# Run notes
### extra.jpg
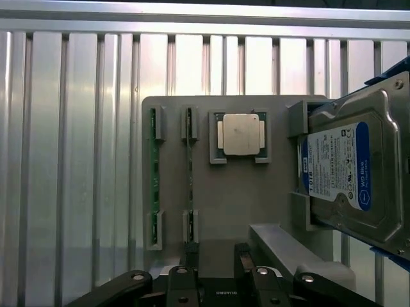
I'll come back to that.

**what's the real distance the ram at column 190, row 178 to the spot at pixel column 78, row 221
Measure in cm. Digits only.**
13.1

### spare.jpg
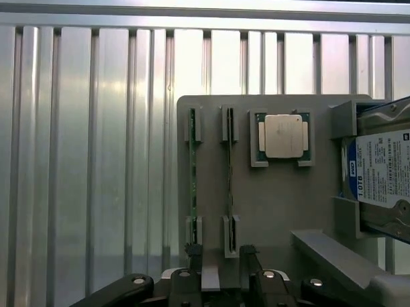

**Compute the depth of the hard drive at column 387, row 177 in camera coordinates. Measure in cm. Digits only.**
20.2

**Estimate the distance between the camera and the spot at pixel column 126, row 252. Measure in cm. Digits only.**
27.2

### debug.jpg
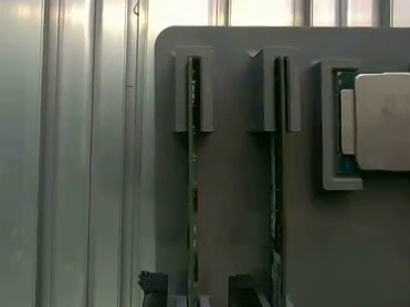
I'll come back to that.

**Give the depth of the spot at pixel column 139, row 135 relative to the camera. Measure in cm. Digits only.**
20.5

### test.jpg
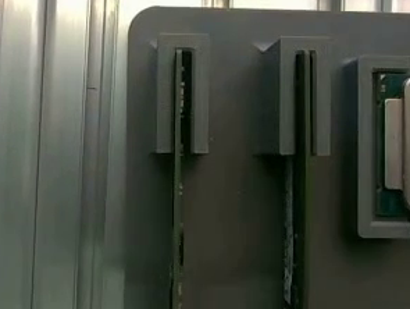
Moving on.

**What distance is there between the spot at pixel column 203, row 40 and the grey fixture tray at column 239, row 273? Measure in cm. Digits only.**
7.7

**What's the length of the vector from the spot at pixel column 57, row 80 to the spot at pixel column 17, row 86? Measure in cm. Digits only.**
1.4

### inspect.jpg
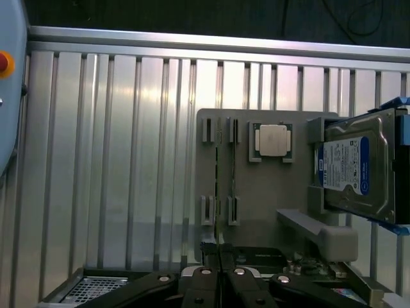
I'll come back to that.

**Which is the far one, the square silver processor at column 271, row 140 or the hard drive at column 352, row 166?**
square silver processor

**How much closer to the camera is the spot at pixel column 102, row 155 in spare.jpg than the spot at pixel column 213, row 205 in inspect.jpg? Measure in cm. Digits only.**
6.8

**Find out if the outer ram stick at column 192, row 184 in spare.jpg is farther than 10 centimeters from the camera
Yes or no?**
yes

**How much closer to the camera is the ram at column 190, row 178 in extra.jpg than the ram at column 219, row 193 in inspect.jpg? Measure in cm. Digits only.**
8.4

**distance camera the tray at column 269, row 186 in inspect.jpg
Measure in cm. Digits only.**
35.9

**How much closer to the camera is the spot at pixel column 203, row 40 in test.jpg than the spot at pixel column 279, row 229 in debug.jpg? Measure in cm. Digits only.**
3.2

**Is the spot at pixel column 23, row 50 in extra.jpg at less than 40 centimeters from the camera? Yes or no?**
yes

